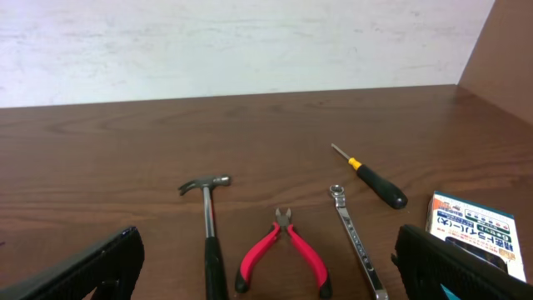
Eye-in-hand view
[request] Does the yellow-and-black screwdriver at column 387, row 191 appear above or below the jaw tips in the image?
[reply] Above
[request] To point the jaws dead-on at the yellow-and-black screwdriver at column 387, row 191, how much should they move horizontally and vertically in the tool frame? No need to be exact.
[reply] 15 cm right, 11 cm down
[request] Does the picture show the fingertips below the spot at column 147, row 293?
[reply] No
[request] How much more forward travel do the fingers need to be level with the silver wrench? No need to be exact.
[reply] 22 cm
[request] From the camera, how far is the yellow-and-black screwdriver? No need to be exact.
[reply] 33 cm
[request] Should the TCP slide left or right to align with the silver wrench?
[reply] Right
